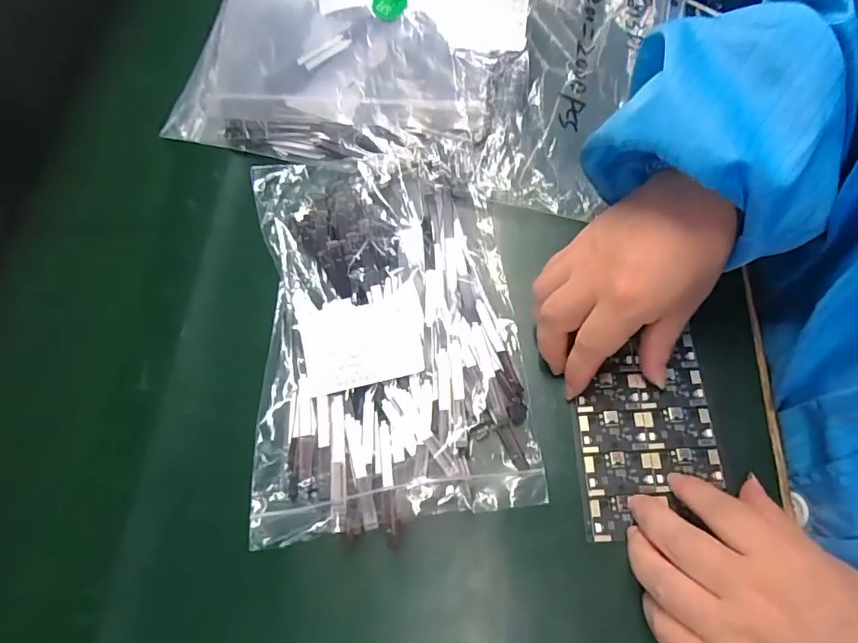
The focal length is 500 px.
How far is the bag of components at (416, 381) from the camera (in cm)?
30.1
